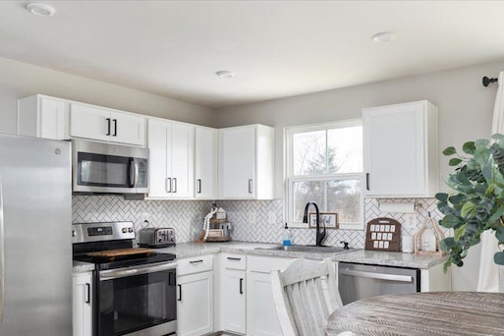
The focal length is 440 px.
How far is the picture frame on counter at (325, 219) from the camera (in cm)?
426.6
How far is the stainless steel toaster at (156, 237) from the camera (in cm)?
412.5
